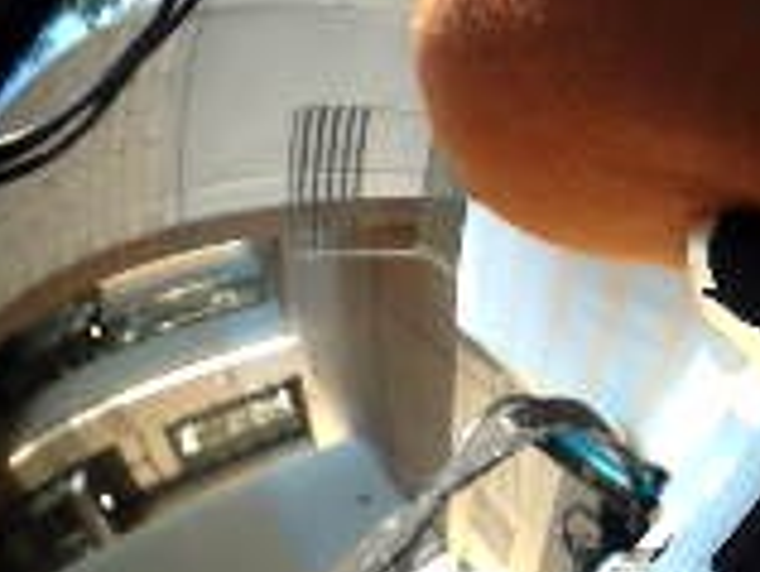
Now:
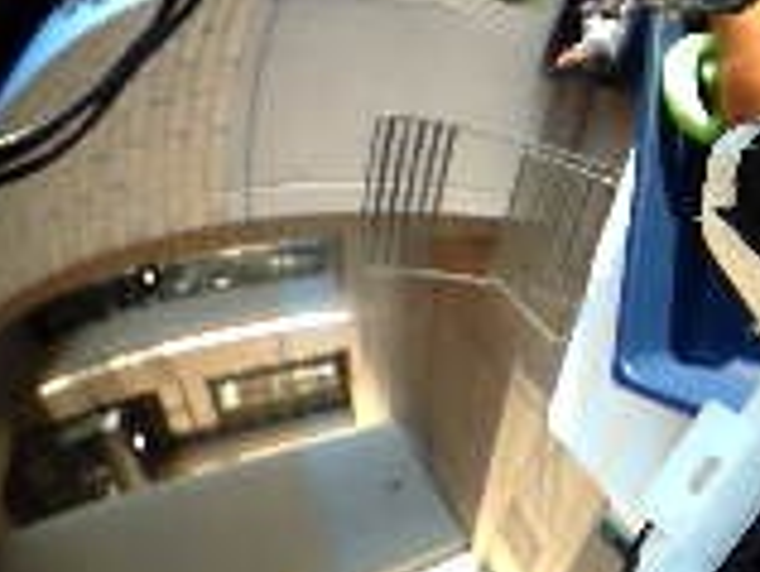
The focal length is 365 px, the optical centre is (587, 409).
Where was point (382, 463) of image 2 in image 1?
[346, 477]
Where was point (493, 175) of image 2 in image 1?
[410, 156]
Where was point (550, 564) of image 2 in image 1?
[525, 545]
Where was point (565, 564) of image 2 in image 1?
[538, 542]
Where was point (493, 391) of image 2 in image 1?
[443, 380]
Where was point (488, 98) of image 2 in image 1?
[401, 84]
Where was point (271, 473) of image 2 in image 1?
[240, 502]
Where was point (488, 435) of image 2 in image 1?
[444, 425]
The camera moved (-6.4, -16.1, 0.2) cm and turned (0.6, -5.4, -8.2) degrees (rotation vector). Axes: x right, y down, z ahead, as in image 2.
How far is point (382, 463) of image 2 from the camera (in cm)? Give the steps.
Same point in image 1: (346, 477)
Lens distortion: too large to triangulate
Depth ≈ 357.8 cm
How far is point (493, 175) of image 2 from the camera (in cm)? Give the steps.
Same point in image 1: (410, 156)
Lens distortion: too large to triangulate
Depth ≈ 119.4 cm
